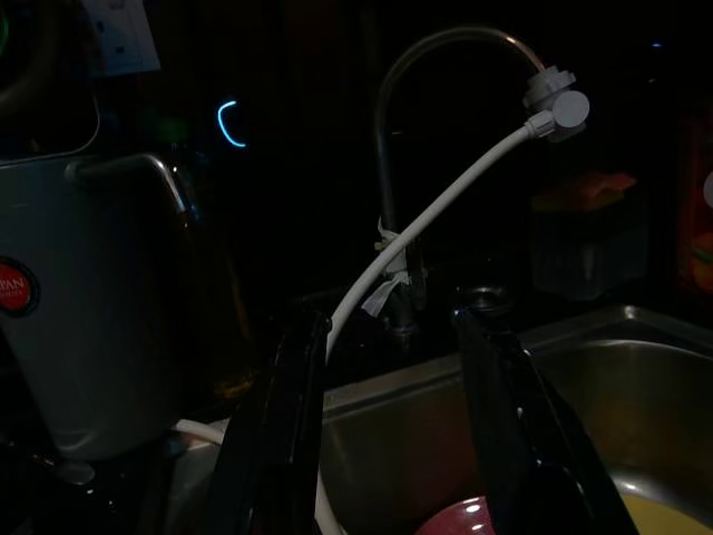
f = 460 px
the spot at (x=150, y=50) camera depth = 0.428 metres
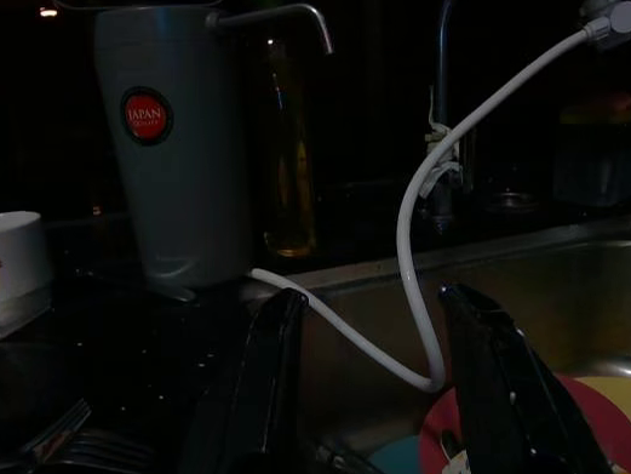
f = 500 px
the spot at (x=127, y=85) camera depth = 0.407 metres
